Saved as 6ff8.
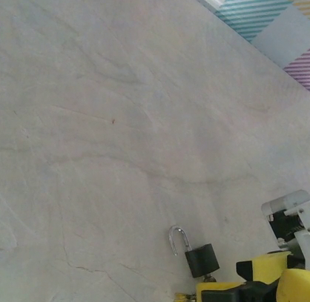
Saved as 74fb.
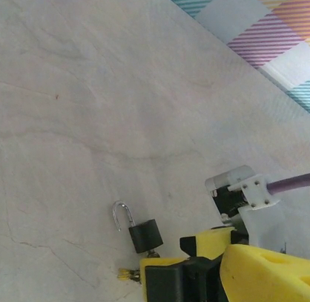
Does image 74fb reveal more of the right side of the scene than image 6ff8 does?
yes
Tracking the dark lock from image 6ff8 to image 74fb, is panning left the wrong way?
no
